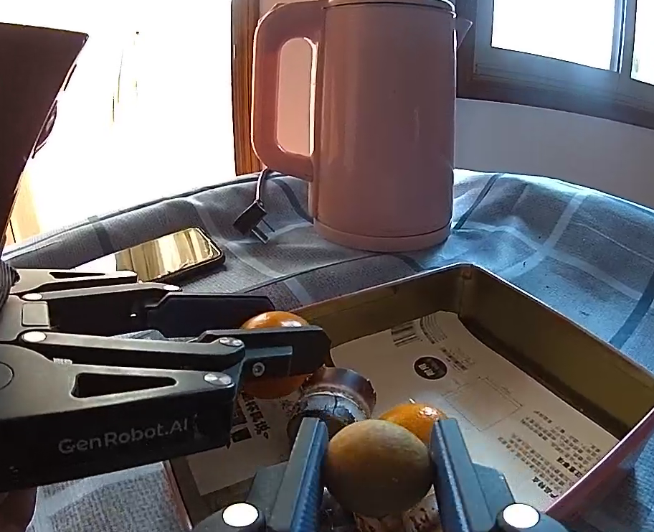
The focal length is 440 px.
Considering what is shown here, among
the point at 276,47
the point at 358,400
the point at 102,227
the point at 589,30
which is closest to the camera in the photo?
the point at 358,400

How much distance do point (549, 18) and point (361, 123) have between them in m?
1.133

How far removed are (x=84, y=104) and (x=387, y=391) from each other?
4.560 feet

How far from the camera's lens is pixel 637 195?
122.5 centimetres

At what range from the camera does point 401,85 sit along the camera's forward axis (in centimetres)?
34.8

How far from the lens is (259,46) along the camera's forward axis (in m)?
0.356

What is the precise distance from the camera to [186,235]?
0.404 meters

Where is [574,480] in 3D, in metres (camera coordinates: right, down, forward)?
(0.113, 0.097, 0.161)

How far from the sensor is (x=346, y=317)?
236 mm

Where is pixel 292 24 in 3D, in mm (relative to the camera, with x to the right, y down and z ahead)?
(-35, -214, 347)

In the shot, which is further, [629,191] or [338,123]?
[629,191]

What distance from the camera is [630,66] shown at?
1086mm

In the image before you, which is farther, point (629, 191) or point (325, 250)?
point (629, 191)

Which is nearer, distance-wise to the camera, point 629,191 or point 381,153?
point 381,153

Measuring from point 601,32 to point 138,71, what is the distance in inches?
57.12

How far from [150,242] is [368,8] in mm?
281

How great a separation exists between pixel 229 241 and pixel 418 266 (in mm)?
178

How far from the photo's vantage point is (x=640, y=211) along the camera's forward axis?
34.0 centimetres

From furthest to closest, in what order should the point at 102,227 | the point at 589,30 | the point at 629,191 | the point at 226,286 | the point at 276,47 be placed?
1. the point at 629,191
2. the point at 589,30
3. the point at 102,227
4. the point at 276,47
5. the point at 226,286

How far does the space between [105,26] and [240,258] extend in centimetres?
120.4

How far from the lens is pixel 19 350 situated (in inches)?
3.65

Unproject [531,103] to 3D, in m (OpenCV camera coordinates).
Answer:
(0.552, -0.471, 1.075)

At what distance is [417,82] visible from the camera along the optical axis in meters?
0.347
